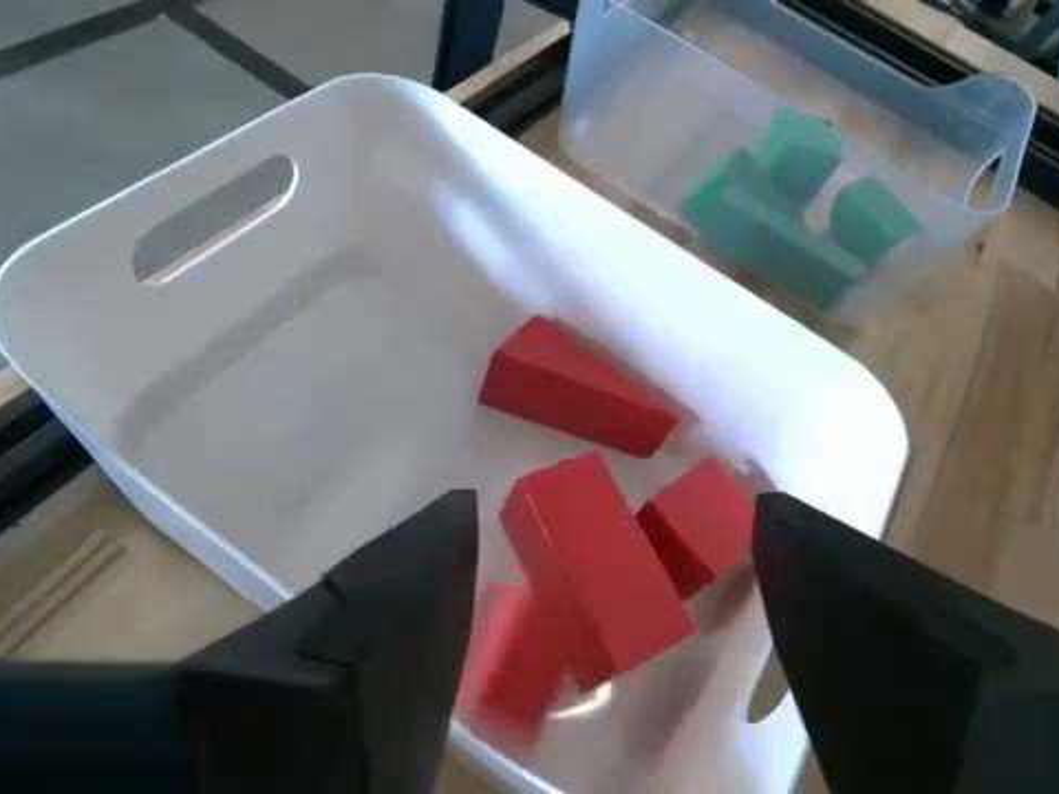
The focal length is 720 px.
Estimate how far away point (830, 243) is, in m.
0.313
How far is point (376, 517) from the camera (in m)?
0.225
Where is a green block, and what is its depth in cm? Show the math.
Position in the image: (874, 221)
Opposite edges: (841, 190), (892, 248)
Span in the image = sqrt((892 - 841)^2 + (248 - 190)^2) = 77 px
Real span: about 3.3 cm
Depth = focal length * real span / span in the image = 720 * 3.3 / 77 = 30.9 cm
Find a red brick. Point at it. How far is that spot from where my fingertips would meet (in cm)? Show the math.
Where the fingertips would meet: at (629, 529), depth: about 11.0 cm
Red brick: at (554, 384), depth: about 24.1 cm
Forward = object depth - fingertip depth = 24.1 - 11.0 = 13.1 cm
Right of the fingertips: about -1.3 cm
Down from the fingertips: about -2.6 cm
Straight-line distance = sqrt(forward^2 + right^2 + down^2) = sqrt(13.1^2 + (-1.3)^2 + (-2.6)^2) = 13.4 cm
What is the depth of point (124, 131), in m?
1.486
